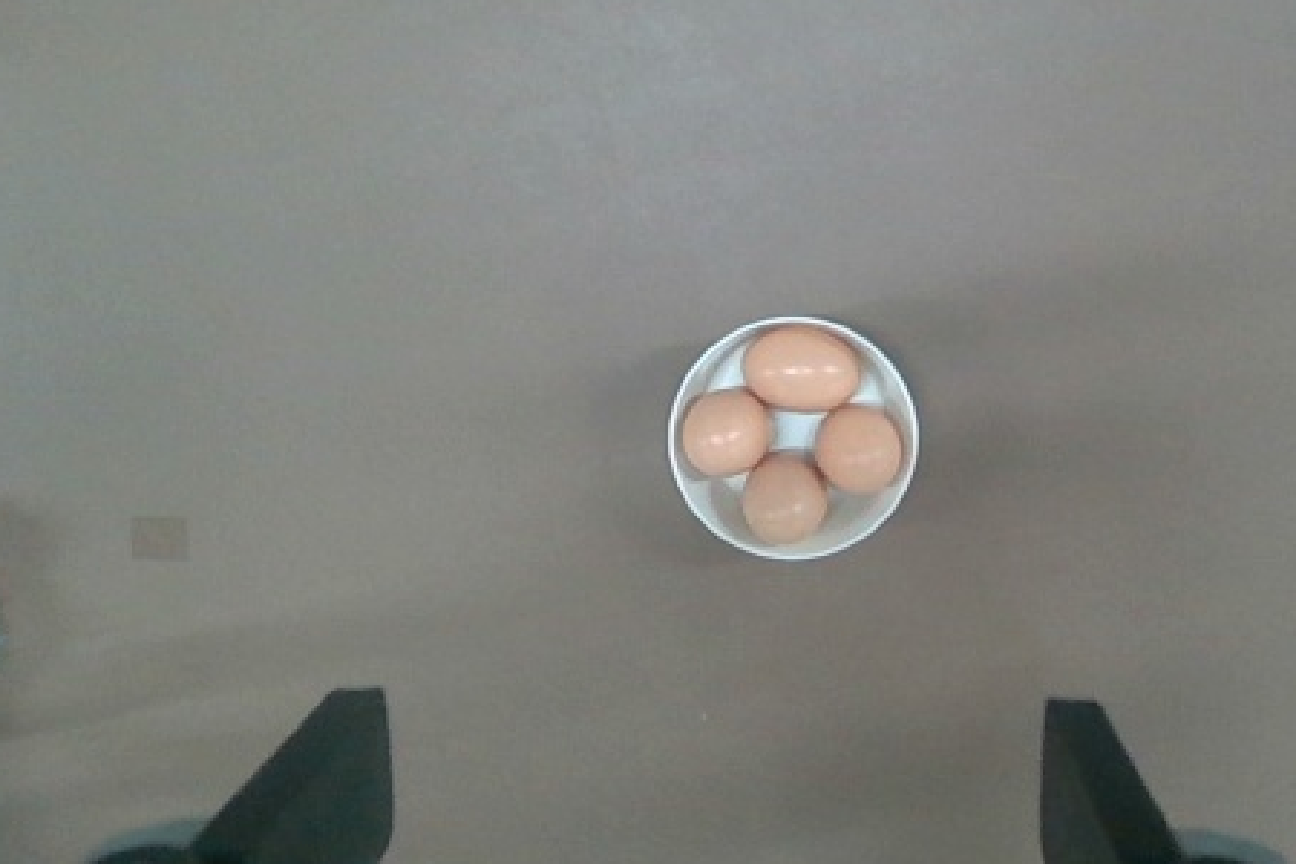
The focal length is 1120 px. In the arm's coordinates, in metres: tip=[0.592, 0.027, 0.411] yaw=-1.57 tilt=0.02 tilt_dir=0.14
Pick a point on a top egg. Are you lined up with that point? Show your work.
Top egg: pixel (802, 370)
Going straight down, the gripper lands at: (771, 366)
Offset right in the picture ≈ 0.015 m
Offset up in the picture ≈ -0.001 m
Picture right, in the arm's axes = (cos(yaw), sin(yaw)) = (cos(-1.57), sin(-1.57)) = (0.001, -1.000)
Picture up, in the arm's axes = (-sin(yaw), cos(yaw)) = (1.000, 0.001)
Move = offset right × picture right + offset up × picture up = 0.015 × (0.001, -1.000) + (-0.001) × (1.000, 0.001) = (-0.001, -0.015) m
Goal = tip + move = (0.592, 0.027) + (-0.001, -0.015) = (0.591, 0.012) m
Distance to move = √((-0.001)² + (-0.015)²) = 0.015 m
Lined up (within 0.02 m)? 0.015 < 0.02, so yes
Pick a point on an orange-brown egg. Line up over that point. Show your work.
Orange-brown egg: pixel (781, 499)
Going straight down, the gripper lands at: (771, 366)
Offset right in the picture ≈ 0.004 m
Offset up in the picture ≈ -0.063 m
Picture right, in the arm's axes = (cos(yaw), sin(yaw)) = (cos(-1.57), sin(-1.57)) = (0.001, -1.000)
Picture up, in the arm's axes = (-sin(yaw), cos(yaw)) = (1.000, 0.001)
Move = offset right × picture right + offset up × picture up = 0.004 × (0.001, -1.000) + (-0.063) × (1.000, 0.001) = (-0.063, -0.004) m
Goal = tip + move = (0.592, 0.027) + (-0.063, -0.004) = (0.529, 0.023) m
Distance to move = √((-0.063)² + (-0.004)²) = 0.063 m
Already lined up (within 0.02 m)? 0.063 ≥ 0.02, so no
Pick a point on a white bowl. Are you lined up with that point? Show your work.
White bowl: pixel (712, 499)
Going straight down, the gripper lands at: (771, 366)
Offset right in the picture ≈ -0.030 m
Offset up in the picture ≈ -0.066 m
Picture right, in the arm's axes = (cos(yaw), sin(yaw)) = (cos(-1.57), sin(-1.57)) = (0.001, -1.000)
Picture up, in the arm's axes = (-sin(yaw), cos(yaw)) = (1.000, 0.001)
Move = offset right × picture right + offset up × picture up = -0.030 × (0.001, -1.000) + (-0.066) × (1.000, 0.001) = (-0.066, 0.030) m
Goal = tip + move = (0.592, 0.027) + (-0.066, 0.030) = (0.526, 0.057) m
Distance to move = √((-0.066)² + 0.030²) = 0.072 m
Lined up (within 0.02 m)? 0.072 ≥ 0.02, so no
